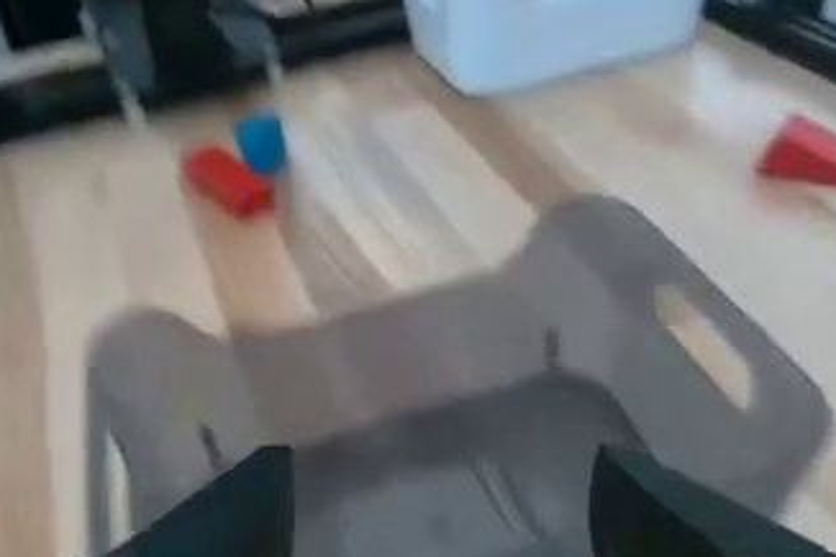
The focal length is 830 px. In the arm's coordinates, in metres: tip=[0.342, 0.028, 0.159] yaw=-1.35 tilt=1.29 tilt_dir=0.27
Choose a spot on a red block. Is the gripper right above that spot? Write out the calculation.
Red block: pixel (809, 155)
Spot straight below the gripper: below the picture
Gap right in the picture ~ 0.198 m
Gap up in the picture ~ 0.326 m
Picture right, in the arm's axes = (cos(yaw), sin(yaw)) = (cos(-1.35), sin(-1.35)) = (0.219, -0.976)
Picture up, in the arm's axes = (-sin(yaw), cos(yaw)) = (0.976, 0.219)
Move = gap right * picture right + gap up * picture up = 0.198 * (0.219, -0.976) + 0.326 * (0.976, 0.219) = (0.362, -0.122) m
New position = tip + move = (0.342, 0.028) + (0.362, -0.122) = (0.704, -0.094) m
Distance to move = sqrt(0.362**2 + (-0.122)**2) = 0.382 m
Lined up (within 0.02 m)? 0.382 >= 0.02, so no
